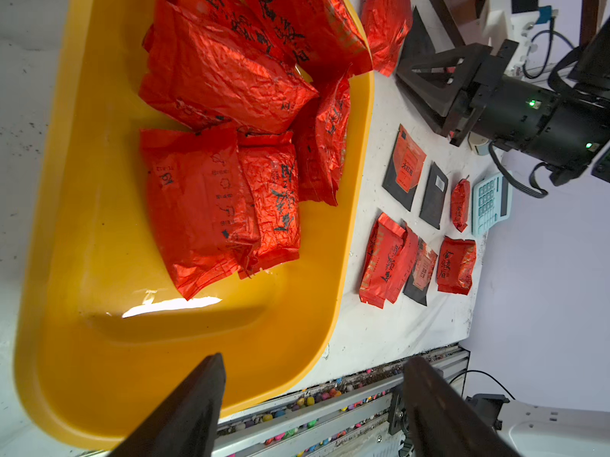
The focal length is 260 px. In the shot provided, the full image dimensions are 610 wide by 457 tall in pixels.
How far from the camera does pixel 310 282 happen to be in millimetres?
211

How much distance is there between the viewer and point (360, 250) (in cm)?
31.4

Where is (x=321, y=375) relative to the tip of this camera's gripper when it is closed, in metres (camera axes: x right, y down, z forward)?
(0.015, 0.108, 0.200)

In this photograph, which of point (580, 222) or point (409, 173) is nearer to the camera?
point (409, 173)

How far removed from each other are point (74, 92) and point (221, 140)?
70 mm

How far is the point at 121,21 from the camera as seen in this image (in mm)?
144

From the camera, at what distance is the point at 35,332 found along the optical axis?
9.3 cm

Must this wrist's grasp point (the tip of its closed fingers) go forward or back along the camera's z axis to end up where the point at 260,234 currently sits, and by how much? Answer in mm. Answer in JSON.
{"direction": "forward", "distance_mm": 77}

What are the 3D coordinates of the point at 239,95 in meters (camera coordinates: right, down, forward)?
(-0.037, -0.072, 0.150)

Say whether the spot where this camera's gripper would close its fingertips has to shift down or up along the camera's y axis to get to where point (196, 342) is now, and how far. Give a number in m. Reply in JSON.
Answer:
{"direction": "down", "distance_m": 0.026}

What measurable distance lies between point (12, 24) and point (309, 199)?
17.5cm

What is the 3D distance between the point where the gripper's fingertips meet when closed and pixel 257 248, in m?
0.095

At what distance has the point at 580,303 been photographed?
549 mm

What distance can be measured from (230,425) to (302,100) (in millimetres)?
272

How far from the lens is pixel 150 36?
0.439 ft

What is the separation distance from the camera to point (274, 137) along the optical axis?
0.602 feet

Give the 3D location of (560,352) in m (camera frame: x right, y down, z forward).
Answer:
(0.584, 0.265, 0.560)

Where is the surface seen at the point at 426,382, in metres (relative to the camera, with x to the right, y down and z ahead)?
(0.038, 0.046, 0.080)

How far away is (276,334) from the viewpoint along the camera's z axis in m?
0.201

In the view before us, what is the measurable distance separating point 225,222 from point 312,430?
0.272 m

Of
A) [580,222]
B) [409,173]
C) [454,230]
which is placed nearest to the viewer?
[409,173]

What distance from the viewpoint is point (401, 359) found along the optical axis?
42.6 centimetres

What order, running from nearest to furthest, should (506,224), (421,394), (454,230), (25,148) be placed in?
(421,394) → (25,148) → (454,230) → (506,224)

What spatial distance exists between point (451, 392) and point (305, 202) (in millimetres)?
159

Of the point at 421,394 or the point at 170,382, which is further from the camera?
the point at 170,382

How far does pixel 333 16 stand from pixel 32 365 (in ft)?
0.677

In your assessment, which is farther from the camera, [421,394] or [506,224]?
[506,224]
